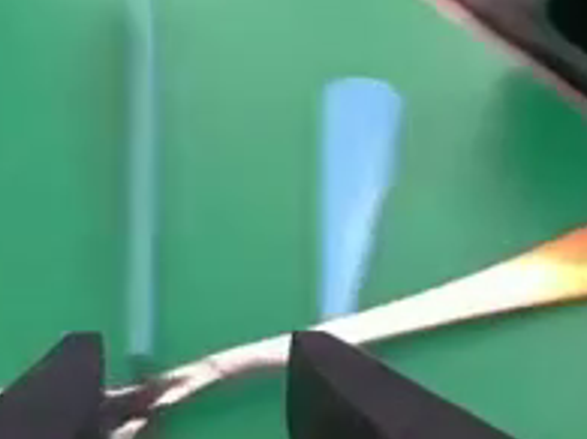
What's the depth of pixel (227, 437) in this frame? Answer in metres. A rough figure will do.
0.18
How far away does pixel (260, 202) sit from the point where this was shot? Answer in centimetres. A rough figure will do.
22
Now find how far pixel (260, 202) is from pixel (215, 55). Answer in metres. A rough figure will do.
0.05
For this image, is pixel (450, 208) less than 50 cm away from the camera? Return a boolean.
true
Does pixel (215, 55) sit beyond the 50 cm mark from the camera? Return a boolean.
false
